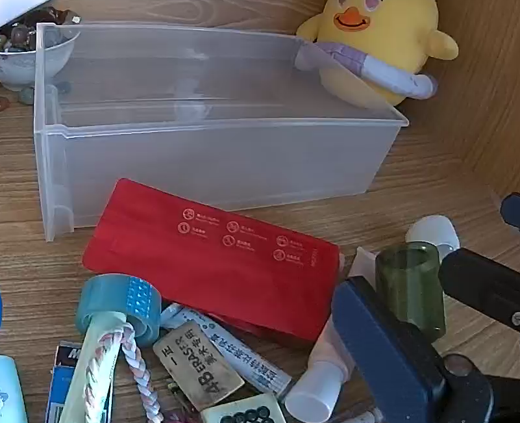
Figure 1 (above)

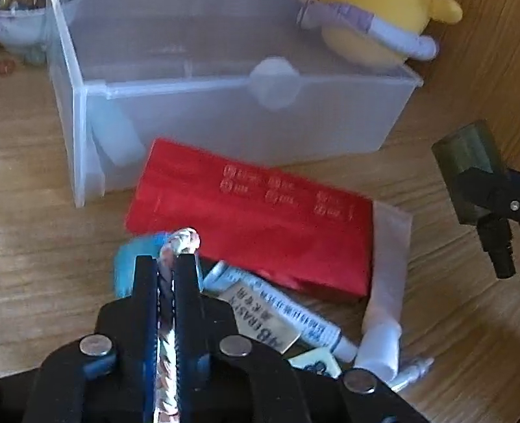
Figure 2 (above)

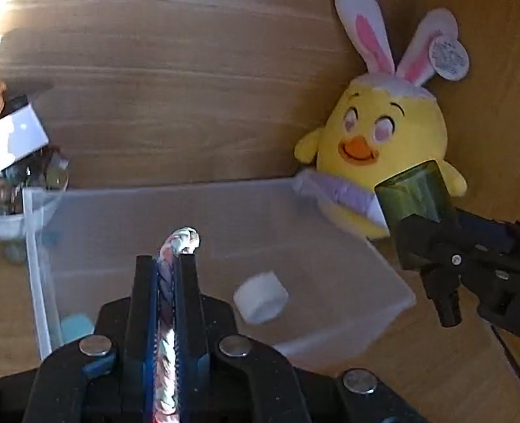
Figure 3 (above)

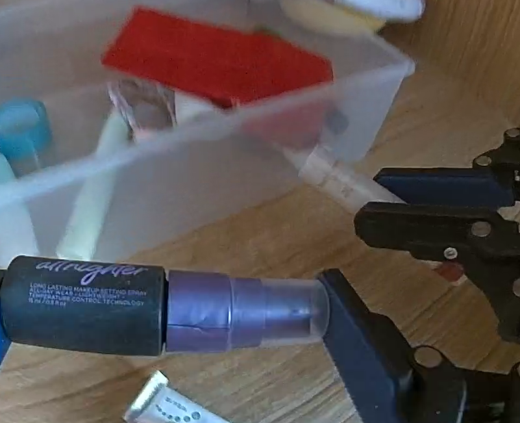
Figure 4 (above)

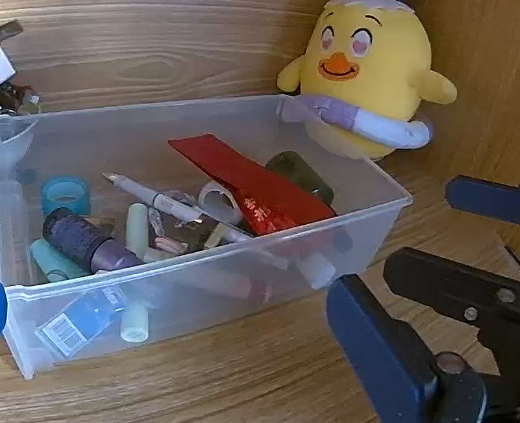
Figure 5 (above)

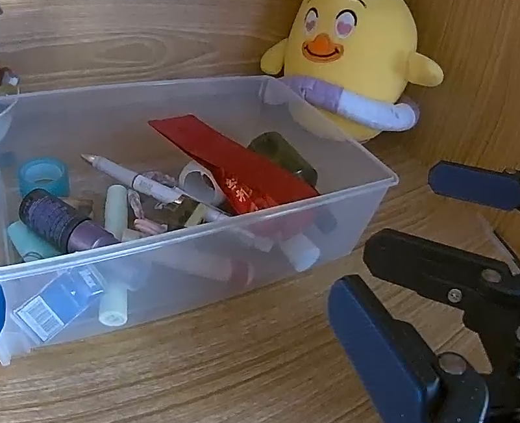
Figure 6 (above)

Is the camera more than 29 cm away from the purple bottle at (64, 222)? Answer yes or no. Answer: no
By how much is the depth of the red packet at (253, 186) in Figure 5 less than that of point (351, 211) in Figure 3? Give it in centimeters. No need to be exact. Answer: 13
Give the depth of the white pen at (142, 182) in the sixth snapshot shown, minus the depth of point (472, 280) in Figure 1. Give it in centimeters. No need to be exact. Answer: 14
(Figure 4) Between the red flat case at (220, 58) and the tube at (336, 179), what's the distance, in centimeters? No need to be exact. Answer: 10
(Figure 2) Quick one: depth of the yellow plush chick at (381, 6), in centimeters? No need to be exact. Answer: 37
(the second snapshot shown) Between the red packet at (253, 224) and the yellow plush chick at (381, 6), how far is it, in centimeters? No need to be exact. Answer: 31
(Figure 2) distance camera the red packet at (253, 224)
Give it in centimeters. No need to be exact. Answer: 19
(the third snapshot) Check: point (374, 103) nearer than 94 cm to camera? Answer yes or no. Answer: yes
